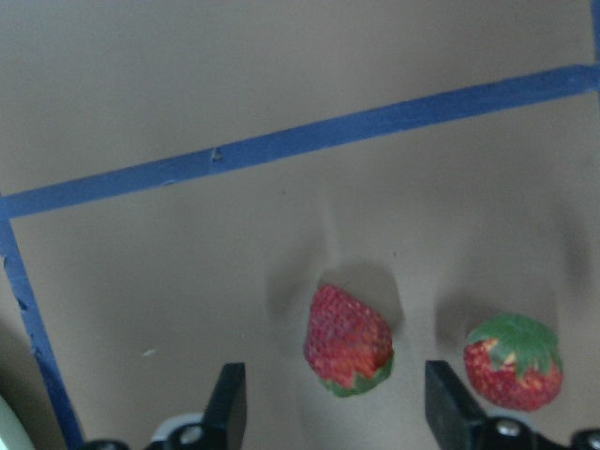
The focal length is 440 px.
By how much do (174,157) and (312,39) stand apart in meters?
0.067

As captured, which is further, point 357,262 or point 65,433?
point 65,433

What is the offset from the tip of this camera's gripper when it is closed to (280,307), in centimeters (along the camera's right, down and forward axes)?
(-2.0, -2.6, 1.0)

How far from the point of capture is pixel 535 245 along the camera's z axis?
15.3 cm

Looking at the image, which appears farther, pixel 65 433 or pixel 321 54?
pixel 65 433

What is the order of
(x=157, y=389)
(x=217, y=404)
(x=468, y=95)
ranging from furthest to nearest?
(x=157, y=389) > (x=468, y=95) > (x=217, y=404)

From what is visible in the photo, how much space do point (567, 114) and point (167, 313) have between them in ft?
0.540

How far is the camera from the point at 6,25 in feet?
0.547

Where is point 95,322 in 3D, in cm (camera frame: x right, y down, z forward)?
(-8.7, 4.1, 18.4)

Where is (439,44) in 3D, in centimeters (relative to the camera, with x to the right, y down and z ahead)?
(4.6, -6.1, 14.6)

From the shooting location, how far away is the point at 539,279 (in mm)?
155

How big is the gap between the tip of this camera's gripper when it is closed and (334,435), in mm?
32

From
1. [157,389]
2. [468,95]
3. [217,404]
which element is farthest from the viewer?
[157,389]

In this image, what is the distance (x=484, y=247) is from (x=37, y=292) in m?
0.181

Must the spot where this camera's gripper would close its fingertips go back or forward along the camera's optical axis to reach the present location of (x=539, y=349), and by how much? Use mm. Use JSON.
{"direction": "back", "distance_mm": 23}

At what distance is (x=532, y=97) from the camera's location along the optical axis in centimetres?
14.5

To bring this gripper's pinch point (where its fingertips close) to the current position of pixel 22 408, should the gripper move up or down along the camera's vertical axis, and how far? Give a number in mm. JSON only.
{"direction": "down", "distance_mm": 24}

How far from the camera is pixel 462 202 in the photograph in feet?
0.506

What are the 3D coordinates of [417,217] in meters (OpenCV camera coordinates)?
(0.042, -0.003, 0.157)

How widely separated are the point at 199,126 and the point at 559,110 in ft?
0.412

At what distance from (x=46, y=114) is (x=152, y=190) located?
0.170 ft

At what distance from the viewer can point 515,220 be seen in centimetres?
15.3

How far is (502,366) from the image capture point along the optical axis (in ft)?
0.452

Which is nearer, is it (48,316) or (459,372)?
(459,372)

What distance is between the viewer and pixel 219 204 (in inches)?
6.57

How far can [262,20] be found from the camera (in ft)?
0.501

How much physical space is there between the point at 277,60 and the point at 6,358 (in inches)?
6.88
